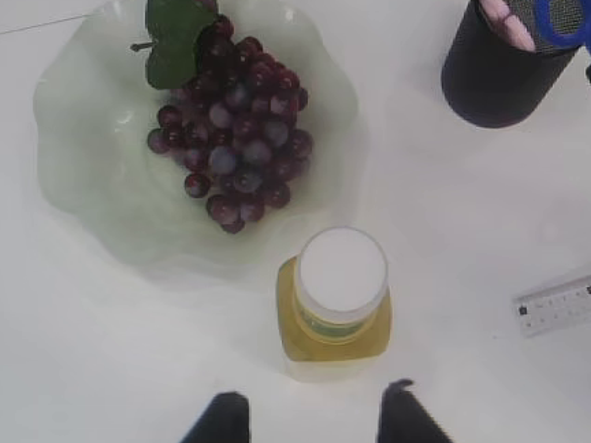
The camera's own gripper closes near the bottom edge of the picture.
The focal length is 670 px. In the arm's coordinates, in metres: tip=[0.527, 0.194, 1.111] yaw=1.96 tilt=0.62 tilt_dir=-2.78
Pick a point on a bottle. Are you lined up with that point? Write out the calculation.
Bottle: pixel (333, 289)
Spot straight below the gripper: (297, 440)
Gap right in the picture ≈ 0.013 m
Gap up in the picture ≈ 0.061 m
Picture right, in the arm's axes = (cos(yaw), sin(yaw)) = (cos(1.96), sin(1.96)) = (-0.379, 0.925)
Picture up, in the arm's axes = (-sin(yaw), cos(yaw)) = (-0.925, -0.379)
Move = gap right × picture right + gap up × picture up = 0.013 × (-0.379, 0.925) + 0.061 × (-0.925, -0.379) = (-0.061, -0.011) m
Target = tip + move = (0.527, 0.194) + (-0.061, -0.011) = (0.466, 0.183) m
Length of the move = √((-0.061)² + (-0.011)²) = 0.062 m
Lined up (within 0.02 m)? 0.062 ≥ 0.02, so no
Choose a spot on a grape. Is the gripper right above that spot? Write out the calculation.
Grape: pixel (196, 182)
Spot straight below the gripper: (297, 440)
Gap right in the picture ≈ -0.073 m
Gap up in the picture ≈ 0.176 m
Picture right, in the arm's axes = (cos(yaw), sin(yaw)) = (cos(1.96), sin(1.96)) = (-0.379, 0.925)
Picture up, in the arm's axes = (-sin(yaw), cos(yaw)) = (-0.925, -0.379)
Move = gap right × picture right + gap up × picture up = -0.073 × (-0.379, 0.925) + 0.176 × (-0.925, -0.379) = (-0.135, -0.134) m
Target = tip + move = (0.527, 0.194) + (-0.135, -0.134) = (0.392, 0.060) m
Length of the move = √((-0.135)² + (-0.134)²) = 0.190 m
Lined up (within 0.02 m)? 0.190 ≥ 0.02, so no
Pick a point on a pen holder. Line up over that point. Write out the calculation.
Pen holder: pixel (497, 81)
Spot straight below the gripper: (297, 440)
Gap right in the picture ≈ 0.133 m
Gap up in the picture ≈ 0.238 m
Picture right, in the arm's axes = (cos(yaw), sin(yaw)) = (cos(1.96), sin(1.96)) = (-0.379, 0.925)
Picture up, in the arm's axes = (-sin(yaw), cos(yaw)) = (-0.925, -0.379)
Move = gap right × picture right + gap up × picture up = 0.133 × (-0.379, 0.925) + 0.238 × (-0.925, -0.379) = (-0.271, 0.033) m
Target = tip + move = (0.527, 0.194) + (-0.271, 0.033) = (0.256, 0.227) m
Length of the move = √((-0.271)² + 0.033²) = 0.273 m
Lined up before the move (within 0.02 m)? 0.273 ≥ 0.02, so no
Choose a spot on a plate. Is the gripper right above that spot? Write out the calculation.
Plate: pixel (96, 104)
Spot straight below the gripper: (297, 440)
Gap right in the picture ≈ -0.149 m
Gap up in the picture ≈ 0.238 m
Picture right, in the arm's axes = (cos(yaw), sin(yaw)) = (cos(1.96), sin(1.96)) = (-0.379, 0.925)
Picture up, in the arm's axes = (-sin(yaw), cos(yaw)) = (-0.925, -0.379)
Move = gap right × picture right + gap up × picture up = -0.149 × (-0.379, 0.925) + 0.238 × (-0.925, -0.379) = (-0.164, -0.228) m
Target = tip + move = (0.527, 0.194) + (-0.164, -0.228) = (0.363, -0.034) m
Length of the move = √((-0.164)² + (-0.228)²) = 0.281 m
Lined up (within 0.02 m)? 0.281 ≥ 0.02, so no
